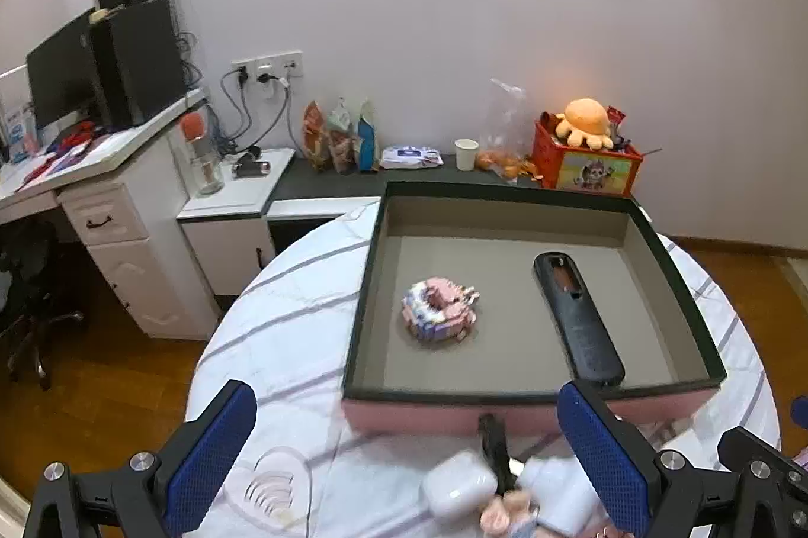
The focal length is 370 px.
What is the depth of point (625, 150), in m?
0.995
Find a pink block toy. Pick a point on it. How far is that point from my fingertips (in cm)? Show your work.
Where the fingertips would meet: pixel (403, 372), depth ≈ 13.1 cm
Pink block toy: pixel (438, 310), depth ≈ 29.1 cm
Ahead = object depth − fingertip depth = 29.1 − 13.1 = 16.0 cm
Right of the fingertips ≈ 2.8 cm
Down from the fingertips ≈ -0.8 cm
Straight-line distance = √(ahead² + right² + down²) = √(16.0² + 2.8² + (-0.8)²) = 16.3 cm
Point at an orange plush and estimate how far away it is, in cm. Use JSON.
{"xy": [585, 121], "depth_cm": 92.4}
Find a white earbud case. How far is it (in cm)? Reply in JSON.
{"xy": [458, 485], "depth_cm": 18.6}
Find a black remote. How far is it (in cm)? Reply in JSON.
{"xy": [576, 316], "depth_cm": 28.6}
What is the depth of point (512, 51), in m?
0.947
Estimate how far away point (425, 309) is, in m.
0.283
